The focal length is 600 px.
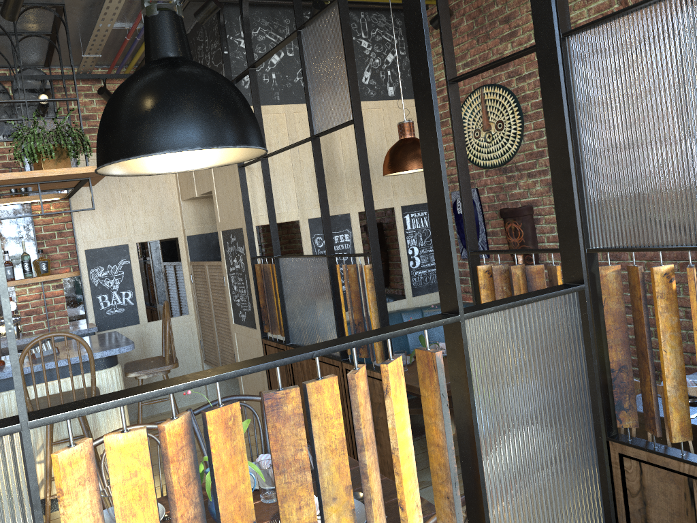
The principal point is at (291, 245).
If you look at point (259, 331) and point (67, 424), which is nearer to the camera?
point (67, 424)

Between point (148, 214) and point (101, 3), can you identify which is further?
point (148, 214)

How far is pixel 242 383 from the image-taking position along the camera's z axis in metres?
4.94

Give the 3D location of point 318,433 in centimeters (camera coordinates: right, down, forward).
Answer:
(5, 30, 97)

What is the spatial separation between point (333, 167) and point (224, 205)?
913 mm

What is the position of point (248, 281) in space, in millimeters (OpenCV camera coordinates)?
(-320, 267, 4501)

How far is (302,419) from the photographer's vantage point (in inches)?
37.5

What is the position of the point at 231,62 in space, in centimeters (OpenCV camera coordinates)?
(-44, -133, 437)

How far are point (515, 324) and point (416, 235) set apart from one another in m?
3.94

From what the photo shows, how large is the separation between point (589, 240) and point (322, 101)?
1.71m

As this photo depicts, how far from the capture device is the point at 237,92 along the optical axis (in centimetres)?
177

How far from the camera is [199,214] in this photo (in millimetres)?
5891

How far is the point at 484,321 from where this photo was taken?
1.13 metres

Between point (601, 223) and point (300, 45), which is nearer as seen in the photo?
point (601, 223)

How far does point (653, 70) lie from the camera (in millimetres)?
1615

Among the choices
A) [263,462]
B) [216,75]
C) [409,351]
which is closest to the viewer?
[216,75]

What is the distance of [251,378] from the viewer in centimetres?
474

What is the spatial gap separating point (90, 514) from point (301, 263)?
2.92 metres

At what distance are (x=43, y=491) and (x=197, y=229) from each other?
276 centimetres

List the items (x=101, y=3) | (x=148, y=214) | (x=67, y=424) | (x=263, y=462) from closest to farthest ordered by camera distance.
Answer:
(x=67, y=424) < (x=263, y=462) < (x=101, y=3) < (x=148, y=214)

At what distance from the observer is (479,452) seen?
1.09 m

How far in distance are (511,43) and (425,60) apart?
357 cm

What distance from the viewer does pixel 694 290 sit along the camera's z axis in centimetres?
158
